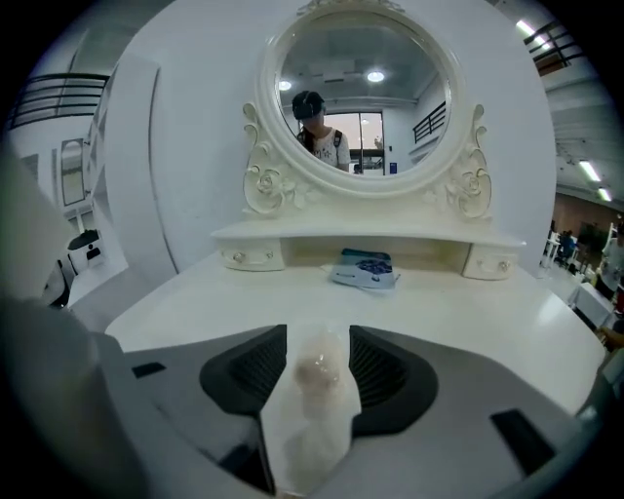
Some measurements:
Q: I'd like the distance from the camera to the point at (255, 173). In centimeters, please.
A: 33.9 centimeters
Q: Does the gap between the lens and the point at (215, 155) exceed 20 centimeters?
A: Yes
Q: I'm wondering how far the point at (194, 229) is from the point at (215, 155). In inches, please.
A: 12.7 inches
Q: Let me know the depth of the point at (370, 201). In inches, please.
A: 12.2 inches
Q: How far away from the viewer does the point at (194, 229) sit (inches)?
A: 20.4 inches
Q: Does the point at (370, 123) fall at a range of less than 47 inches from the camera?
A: No
